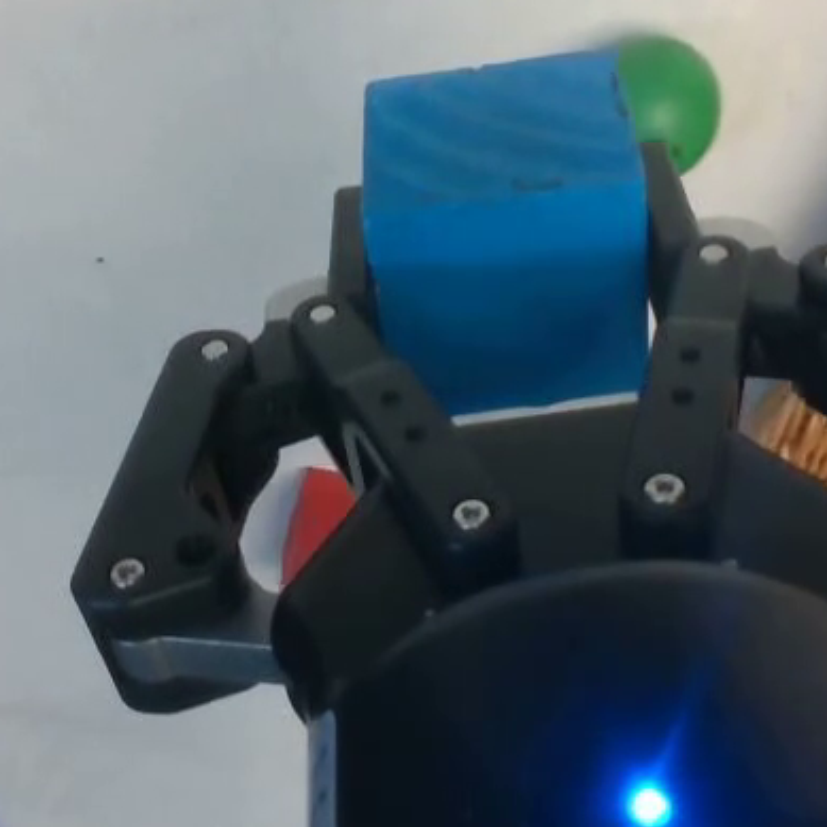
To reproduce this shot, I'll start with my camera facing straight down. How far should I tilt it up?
43 deg

